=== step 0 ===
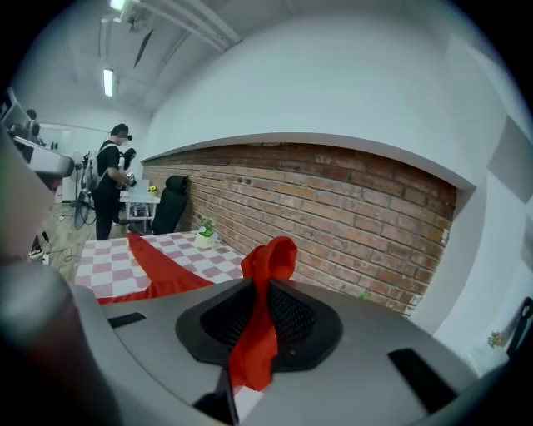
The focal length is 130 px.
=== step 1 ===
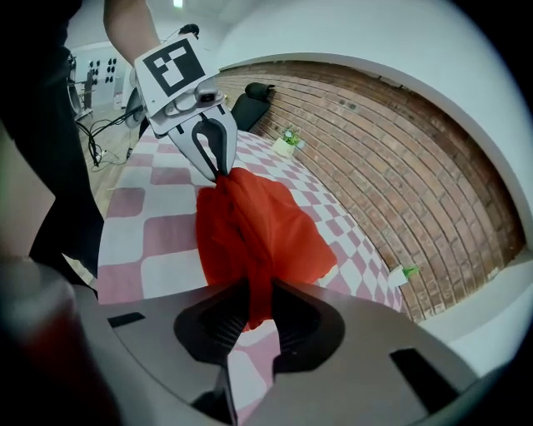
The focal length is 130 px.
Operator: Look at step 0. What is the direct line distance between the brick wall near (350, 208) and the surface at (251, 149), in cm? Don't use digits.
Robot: sixty-four centimetres
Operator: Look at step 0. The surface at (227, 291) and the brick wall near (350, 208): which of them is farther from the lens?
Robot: the brick wall near (350, 208)
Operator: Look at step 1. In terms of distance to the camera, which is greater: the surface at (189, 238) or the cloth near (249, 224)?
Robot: the surface at (189, 238)
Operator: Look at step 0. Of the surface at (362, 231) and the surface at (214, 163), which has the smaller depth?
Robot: the surface at (362, 231)
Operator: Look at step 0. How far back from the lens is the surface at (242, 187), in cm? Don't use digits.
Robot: seventy-six centimetres
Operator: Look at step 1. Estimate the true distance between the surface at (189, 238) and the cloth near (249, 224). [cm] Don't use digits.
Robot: ten centimetres
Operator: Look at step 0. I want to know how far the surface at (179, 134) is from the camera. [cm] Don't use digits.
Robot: one hundred three centimetres
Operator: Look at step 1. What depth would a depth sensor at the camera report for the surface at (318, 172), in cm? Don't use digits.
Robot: sixty-seven centimetres
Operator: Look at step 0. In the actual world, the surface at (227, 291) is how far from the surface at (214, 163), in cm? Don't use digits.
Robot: one hundred two centimetres
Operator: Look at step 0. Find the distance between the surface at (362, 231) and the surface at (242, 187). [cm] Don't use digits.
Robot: sixty-eight centimetres
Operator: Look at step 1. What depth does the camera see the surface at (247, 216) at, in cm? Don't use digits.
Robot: fourteen centimetres
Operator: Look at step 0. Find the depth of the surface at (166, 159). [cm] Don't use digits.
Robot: one hundred fifty-three centimetres
